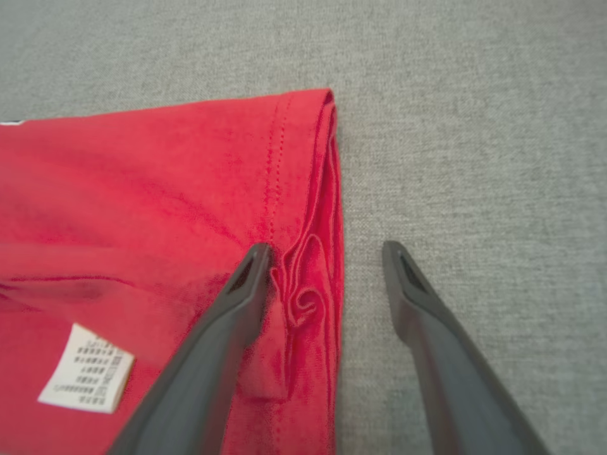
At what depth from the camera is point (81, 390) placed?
3.69 inches

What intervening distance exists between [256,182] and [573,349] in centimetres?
10.4

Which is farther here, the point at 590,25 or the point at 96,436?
the point at 590,25

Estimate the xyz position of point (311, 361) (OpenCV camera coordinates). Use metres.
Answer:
(0.002, 0.038, 0.089)

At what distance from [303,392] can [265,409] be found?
12 mm

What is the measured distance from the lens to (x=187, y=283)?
3.95 inches

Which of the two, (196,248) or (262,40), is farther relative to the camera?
(262,40)

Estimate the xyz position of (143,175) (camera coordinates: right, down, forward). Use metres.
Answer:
(-0.060, -0.020, 0.119)

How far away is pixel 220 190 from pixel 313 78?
0.206 feet

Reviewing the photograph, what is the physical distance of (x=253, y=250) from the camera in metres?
0.097

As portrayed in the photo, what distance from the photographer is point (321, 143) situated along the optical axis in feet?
0.340

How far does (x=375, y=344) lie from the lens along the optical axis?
0.091 meters

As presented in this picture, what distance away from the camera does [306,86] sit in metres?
0.129

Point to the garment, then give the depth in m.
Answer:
(100, 208), 0.119 m

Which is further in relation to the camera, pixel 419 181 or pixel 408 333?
pixel 419 181

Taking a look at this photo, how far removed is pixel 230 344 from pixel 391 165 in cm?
7.7

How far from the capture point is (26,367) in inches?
4.05

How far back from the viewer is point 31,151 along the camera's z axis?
0.445ft
